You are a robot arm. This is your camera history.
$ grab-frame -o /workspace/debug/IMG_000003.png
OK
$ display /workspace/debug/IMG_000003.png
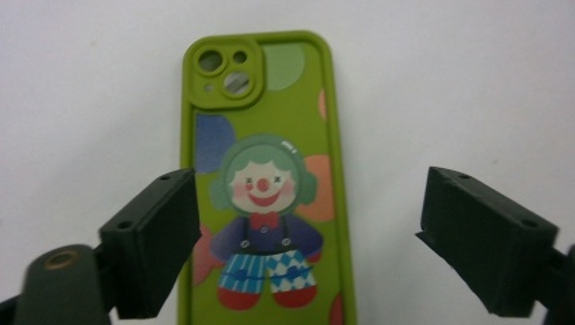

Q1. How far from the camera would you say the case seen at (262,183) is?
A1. 13.8 cm

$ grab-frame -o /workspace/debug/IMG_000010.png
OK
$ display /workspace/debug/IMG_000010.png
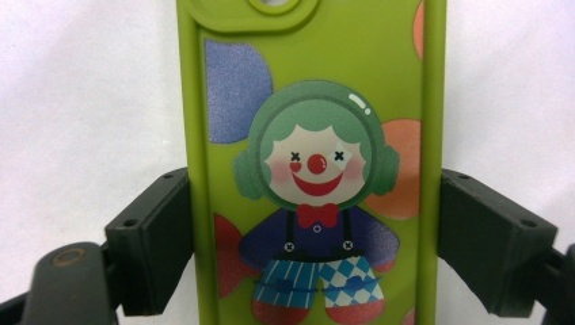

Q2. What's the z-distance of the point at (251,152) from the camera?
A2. 7.9 cm

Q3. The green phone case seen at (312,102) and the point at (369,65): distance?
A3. 1.8 cm

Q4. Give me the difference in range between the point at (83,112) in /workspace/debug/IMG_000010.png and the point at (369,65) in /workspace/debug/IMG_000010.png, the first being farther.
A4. 2.2 cm

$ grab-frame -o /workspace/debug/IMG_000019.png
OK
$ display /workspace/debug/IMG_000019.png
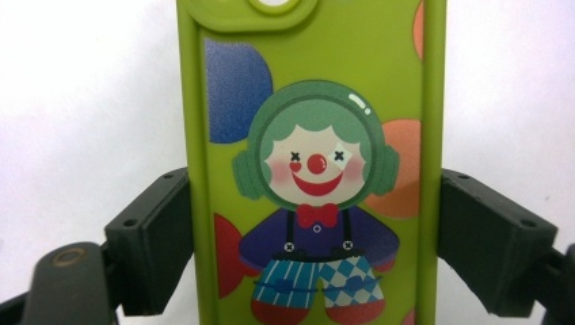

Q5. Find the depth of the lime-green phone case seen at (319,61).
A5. 7.6 cm

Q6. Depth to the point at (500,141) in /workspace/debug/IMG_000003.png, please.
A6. 15.0 cm

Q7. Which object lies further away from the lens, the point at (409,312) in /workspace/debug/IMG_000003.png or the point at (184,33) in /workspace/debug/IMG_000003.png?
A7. The point at (184,33) in /workspace/debug/IMG_000003.png

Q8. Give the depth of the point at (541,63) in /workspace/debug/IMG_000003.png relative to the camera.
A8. 15.9 cm

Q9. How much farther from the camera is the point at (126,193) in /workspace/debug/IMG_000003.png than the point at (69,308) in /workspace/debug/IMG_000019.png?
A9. 10.4 cm

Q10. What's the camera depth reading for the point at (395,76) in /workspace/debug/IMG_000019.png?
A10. 7.7 cm

